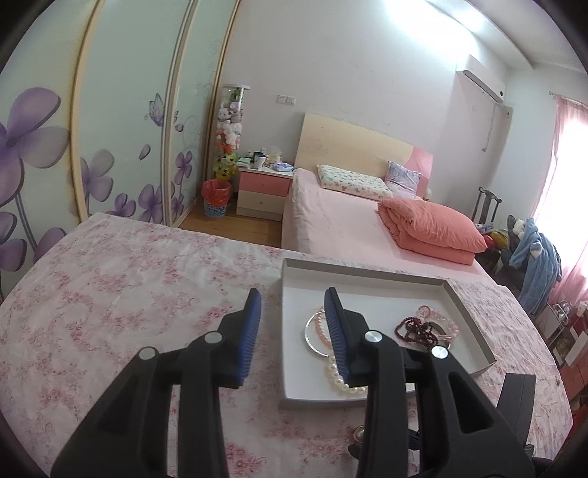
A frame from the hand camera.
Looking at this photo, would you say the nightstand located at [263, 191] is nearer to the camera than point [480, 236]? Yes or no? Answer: no
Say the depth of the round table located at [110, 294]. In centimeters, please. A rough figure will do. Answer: 22cm
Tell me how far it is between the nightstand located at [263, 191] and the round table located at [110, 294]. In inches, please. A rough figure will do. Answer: 71in
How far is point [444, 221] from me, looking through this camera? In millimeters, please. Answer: 1150mm
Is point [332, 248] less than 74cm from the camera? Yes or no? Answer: no
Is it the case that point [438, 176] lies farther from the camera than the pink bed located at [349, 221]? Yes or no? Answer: yes
